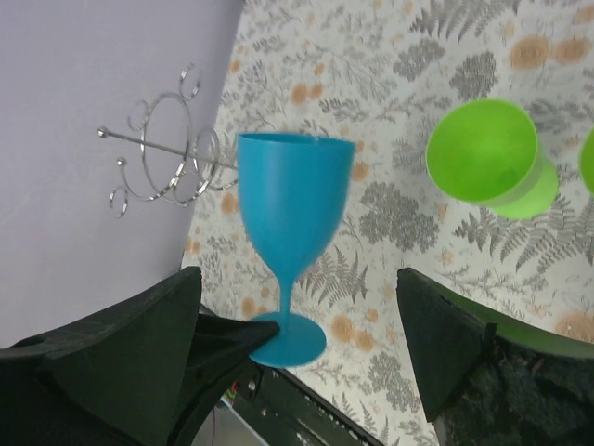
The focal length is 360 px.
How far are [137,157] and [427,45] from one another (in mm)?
611

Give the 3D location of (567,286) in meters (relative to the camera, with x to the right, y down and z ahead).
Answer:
(0.278, 0.062, 0.373)

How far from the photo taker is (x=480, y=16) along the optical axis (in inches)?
17.91

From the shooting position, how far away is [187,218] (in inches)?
35.77

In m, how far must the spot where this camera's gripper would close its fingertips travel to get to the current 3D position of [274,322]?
0.17

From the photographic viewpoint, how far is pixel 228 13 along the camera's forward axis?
0.84 meters

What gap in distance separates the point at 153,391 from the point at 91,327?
0.096 feet

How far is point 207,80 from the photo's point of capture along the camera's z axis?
846 mm

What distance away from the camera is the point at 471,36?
46.0cm

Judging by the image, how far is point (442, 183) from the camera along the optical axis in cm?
31.3

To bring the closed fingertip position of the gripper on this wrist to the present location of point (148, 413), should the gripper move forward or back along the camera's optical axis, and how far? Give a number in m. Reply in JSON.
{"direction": "back", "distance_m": 0.052}

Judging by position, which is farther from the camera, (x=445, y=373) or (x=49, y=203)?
(x=49, y=203)

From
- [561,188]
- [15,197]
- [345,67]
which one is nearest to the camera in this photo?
[561,188]

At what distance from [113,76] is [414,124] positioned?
588 mm

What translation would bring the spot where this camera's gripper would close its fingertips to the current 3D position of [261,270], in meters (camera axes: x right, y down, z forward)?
(-0.072, 0.063, 0.530)

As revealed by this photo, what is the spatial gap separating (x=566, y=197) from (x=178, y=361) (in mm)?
421

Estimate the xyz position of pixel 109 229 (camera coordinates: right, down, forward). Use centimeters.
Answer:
(-41.6, 0.6, 78.9)

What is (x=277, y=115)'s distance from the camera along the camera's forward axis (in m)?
0.69

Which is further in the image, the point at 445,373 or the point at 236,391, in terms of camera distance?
the point at 236,391

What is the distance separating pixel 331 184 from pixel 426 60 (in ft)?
1.19

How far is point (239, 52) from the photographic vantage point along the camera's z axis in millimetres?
785

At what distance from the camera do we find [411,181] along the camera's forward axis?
49.8 centimetres

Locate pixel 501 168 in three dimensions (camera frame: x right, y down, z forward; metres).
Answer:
(0.197, -0.057, 0.353)

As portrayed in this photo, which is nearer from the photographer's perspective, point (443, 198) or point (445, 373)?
point (445, 373)

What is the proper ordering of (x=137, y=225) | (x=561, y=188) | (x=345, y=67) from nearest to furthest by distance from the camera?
1. (x=561, y=188)
2. (x=345, y=67)
3. (x=137, y=225)

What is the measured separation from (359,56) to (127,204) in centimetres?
56.0

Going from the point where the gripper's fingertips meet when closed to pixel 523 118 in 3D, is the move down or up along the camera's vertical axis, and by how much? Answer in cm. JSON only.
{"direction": "up", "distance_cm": 10.1}
